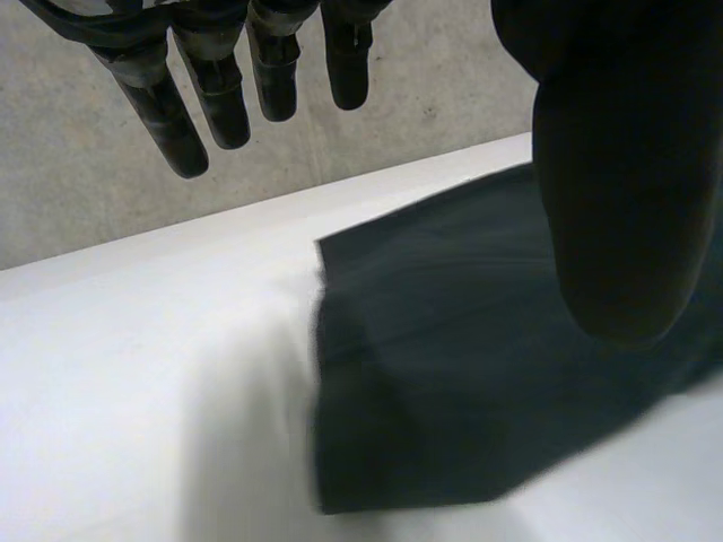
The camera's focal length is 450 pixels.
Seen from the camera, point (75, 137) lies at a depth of 57 centimeters.
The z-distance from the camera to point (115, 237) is 63 centimeters.
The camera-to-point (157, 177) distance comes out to 62 centimeters.
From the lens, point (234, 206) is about 66 centimeters away.
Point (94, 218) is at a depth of 61 centimeters.
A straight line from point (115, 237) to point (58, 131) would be 15 centimeters long.
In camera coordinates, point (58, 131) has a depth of 57 centimeters.
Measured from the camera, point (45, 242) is 60 centimeters away.
